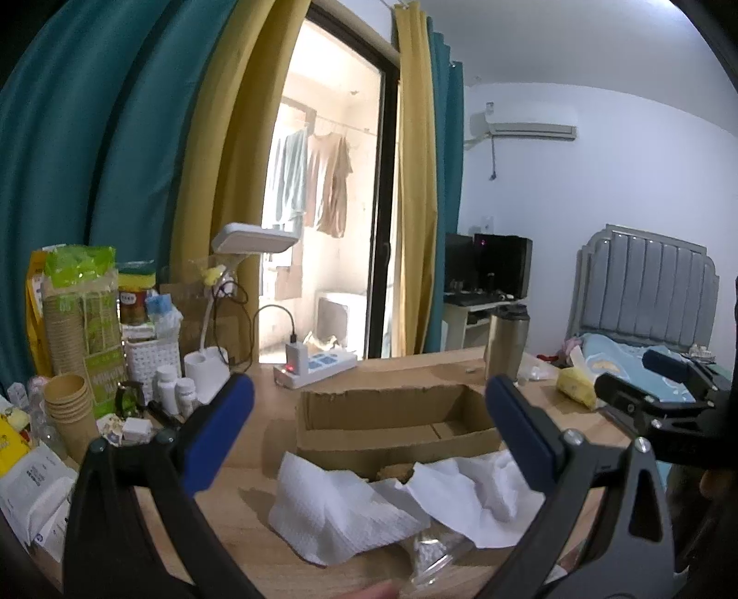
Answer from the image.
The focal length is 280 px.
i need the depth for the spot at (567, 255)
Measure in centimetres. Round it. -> 181 centimetres
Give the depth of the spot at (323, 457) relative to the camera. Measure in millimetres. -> 262 millimetres
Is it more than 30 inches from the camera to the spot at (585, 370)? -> no
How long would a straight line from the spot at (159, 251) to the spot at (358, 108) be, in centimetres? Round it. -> 170 centimetres
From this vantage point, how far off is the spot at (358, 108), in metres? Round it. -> 1.66 metres
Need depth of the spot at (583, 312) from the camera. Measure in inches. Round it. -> 68 inches
